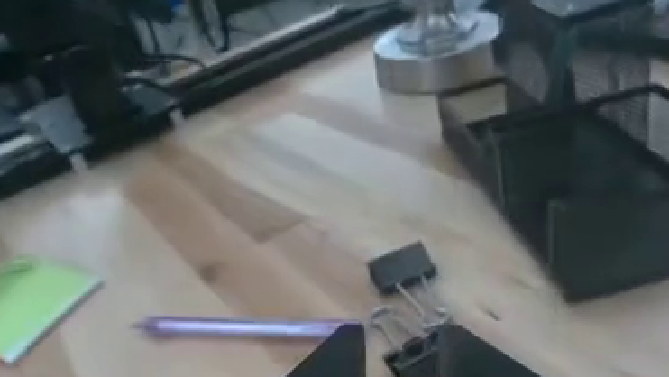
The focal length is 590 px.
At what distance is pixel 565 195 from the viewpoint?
13.73 inches

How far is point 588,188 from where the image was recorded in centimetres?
35.0

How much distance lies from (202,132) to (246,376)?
0.350 m

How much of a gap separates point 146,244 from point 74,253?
0.060 metres

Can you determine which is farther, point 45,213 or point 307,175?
point 45,213

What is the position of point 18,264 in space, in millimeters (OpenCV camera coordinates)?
(-222, 54, 412)

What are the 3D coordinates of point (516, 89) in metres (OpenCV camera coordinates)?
(0.125, -0.067, 0.405)

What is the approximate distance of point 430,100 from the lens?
530mm

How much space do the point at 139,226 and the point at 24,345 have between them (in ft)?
0.423

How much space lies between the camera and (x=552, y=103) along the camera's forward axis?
0.359m

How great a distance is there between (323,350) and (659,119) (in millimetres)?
324

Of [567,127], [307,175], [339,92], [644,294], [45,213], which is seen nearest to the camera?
[644,294]

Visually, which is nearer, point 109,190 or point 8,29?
point 8,29

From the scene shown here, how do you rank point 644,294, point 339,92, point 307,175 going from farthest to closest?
point 339,92 > point 307,175 > point 644,294

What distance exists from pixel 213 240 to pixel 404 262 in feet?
0.495

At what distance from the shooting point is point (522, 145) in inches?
13.16

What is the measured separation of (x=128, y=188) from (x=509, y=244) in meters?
0.336

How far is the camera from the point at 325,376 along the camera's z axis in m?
0.080

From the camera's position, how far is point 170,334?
326mm

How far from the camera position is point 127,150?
0.593 meters

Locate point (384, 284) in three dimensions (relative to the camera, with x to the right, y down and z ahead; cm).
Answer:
(2.7, 5.1, 31.0)

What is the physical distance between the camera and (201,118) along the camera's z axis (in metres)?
0.628

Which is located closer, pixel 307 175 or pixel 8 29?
pixel 8 29
